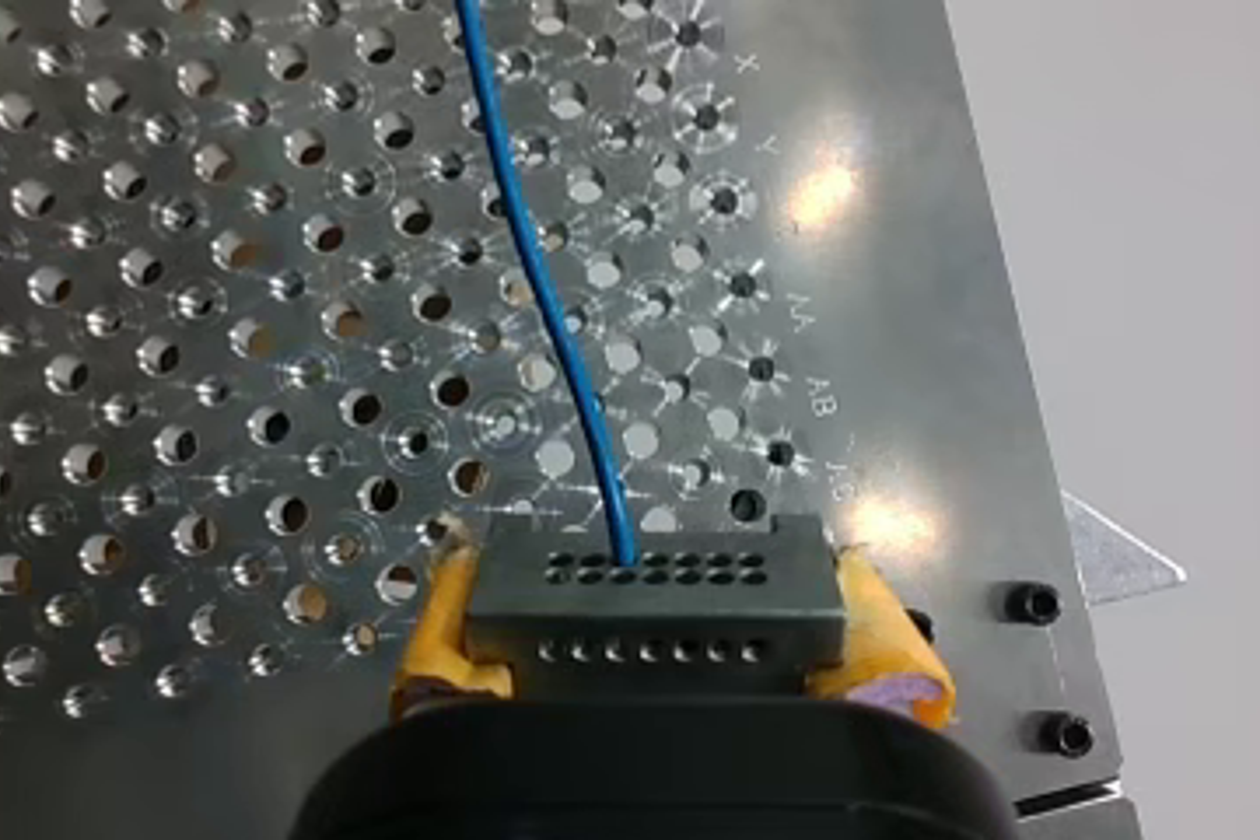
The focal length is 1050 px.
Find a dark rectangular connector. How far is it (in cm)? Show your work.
Position in the image: (712, 621)
Endpoints: (470, 607), (841, 607)
Apparent span = 841 - 470 = 371 px
Physical span ≈ 3.8 cm
Distance from the camera = focal length · physical span / apparent span = 1050 · 3.8 / 371 = 10.8 cm
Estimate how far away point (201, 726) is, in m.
0.23
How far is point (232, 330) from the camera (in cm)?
23.4
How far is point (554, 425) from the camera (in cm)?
23.7
